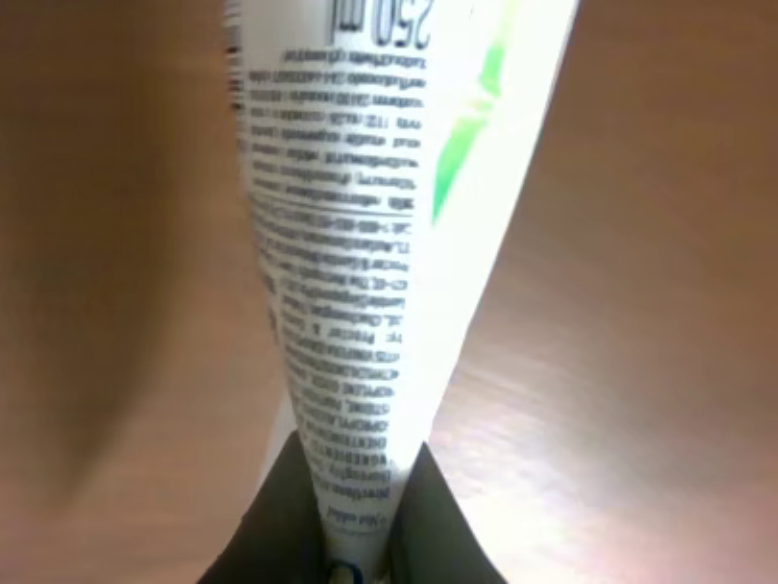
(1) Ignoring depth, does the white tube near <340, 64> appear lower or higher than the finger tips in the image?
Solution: Higher.
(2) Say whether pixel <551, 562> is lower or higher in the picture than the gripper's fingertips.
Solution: Lower.
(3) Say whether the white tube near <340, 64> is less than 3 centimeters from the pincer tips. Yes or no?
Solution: No.
